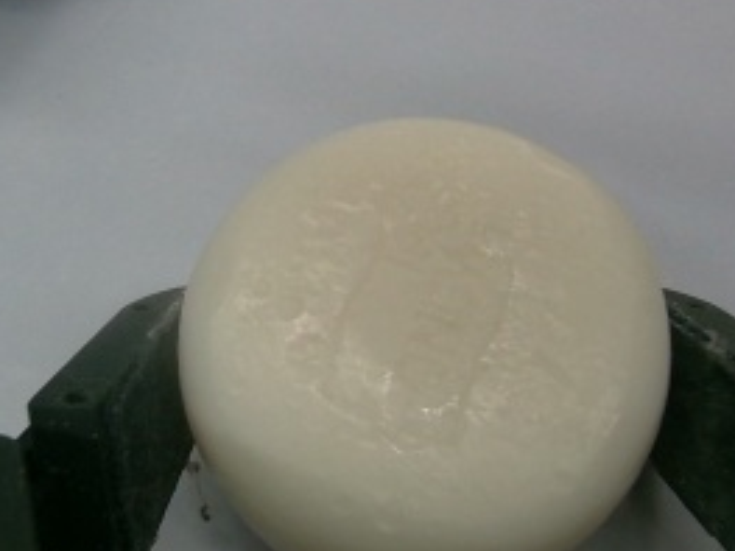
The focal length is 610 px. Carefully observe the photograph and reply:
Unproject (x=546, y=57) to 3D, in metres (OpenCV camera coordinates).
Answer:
(0.039, -0.048, 0.134)

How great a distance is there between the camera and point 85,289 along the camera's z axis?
0.118 m

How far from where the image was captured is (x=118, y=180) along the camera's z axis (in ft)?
0.424

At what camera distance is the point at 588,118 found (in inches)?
4.96

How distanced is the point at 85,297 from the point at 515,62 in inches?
4.03

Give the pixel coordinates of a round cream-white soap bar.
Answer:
(423, 378)

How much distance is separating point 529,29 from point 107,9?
4.09 inches

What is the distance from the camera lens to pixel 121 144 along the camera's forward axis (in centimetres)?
13.4

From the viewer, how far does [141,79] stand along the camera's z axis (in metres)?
0.142

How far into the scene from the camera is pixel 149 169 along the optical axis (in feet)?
0.426

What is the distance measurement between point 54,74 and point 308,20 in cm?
6.2

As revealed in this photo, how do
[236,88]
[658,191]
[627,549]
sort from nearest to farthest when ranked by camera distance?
[627,549], [658,191], [236,88]

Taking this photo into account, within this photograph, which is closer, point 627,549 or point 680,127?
point 627,549

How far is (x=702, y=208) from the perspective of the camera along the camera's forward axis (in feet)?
0.376

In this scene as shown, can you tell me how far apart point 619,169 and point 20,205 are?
0.405ft

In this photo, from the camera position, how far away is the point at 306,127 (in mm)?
131

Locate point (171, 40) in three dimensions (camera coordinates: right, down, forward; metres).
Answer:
(-0.047, -0.056, 0.147)

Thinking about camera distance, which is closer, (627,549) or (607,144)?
(627,549)
